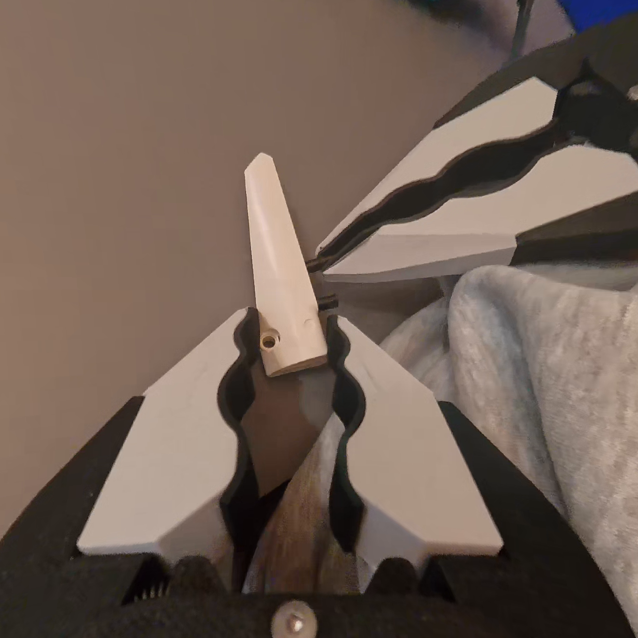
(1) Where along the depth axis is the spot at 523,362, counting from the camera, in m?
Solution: 0.103 m
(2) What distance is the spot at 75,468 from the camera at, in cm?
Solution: 7.1 cm
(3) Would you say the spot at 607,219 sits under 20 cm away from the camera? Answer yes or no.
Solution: Yes
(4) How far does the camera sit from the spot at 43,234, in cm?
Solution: 12.8 cm
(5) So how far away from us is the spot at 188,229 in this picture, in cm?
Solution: 15.3 cm
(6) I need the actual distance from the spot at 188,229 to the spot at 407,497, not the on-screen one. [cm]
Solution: 12.6 cm
